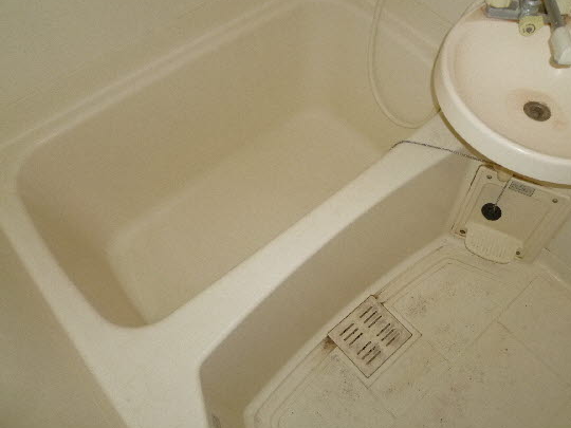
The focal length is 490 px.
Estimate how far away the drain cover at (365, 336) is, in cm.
130.6
